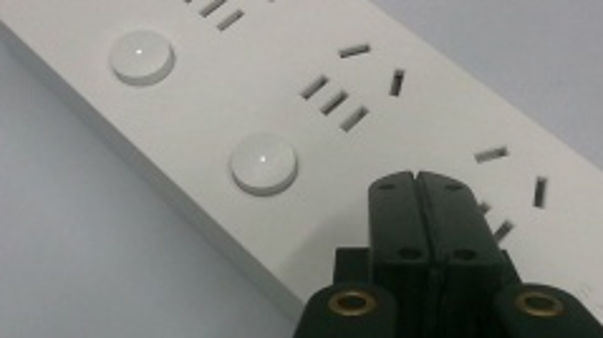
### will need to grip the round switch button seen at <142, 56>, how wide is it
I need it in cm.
1.5 centimeters.

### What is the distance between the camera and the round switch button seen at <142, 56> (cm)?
13.0 centimeters.

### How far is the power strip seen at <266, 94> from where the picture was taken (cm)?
13.0 centimeters.

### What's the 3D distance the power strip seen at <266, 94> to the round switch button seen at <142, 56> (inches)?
1.2 inches.

